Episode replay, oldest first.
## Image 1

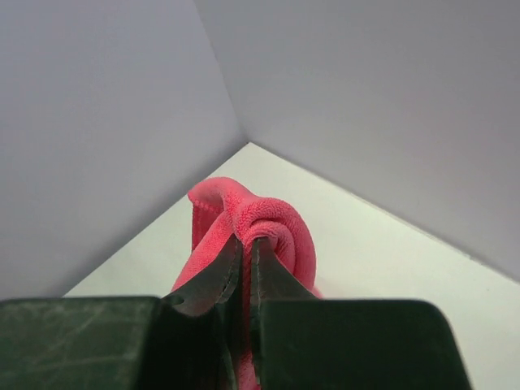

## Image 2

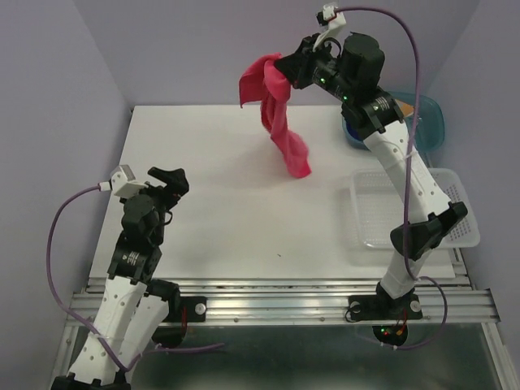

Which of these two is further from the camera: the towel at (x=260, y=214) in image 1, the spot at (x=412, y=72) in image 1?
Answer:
The spot at (x=412, y=72) in image 1
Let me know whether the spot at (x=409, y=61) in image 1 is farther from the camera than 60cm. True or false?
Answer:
False
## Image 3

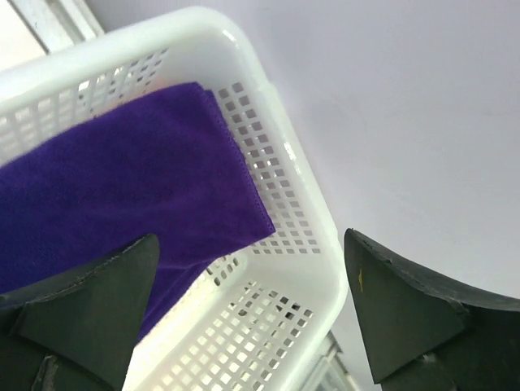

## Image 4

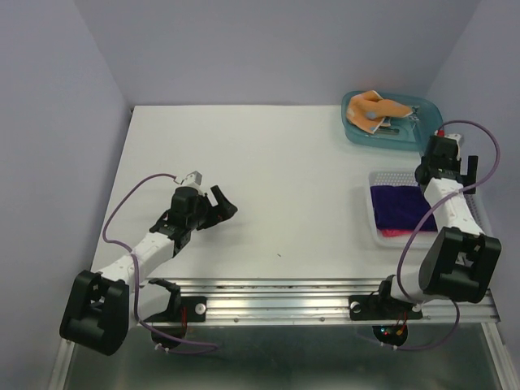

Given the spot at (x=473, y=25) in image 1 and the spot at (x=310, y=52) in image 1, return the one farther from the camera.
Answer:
The spot at (x=310, y=52) in image 1
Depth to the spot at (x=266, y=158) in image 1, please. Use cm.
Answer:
Around 85.8cm
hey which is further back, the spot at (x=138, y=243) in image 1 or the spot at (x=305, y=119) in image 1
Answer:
The spot at (x=138, y=243) in image 1
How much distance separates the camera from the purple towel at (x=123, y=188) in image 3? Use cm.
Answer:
Around 22.9cm
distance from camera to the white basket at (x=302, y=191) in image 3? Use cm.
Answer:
Around 25.3cm
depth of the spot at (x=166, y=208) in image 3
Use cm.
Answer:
Around 24.6cm
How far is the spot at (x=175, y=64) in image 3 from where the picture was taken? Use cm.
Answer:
Around 20.8cm
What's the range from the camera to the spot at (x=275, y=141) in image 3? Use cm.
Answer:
Around 23.4cm
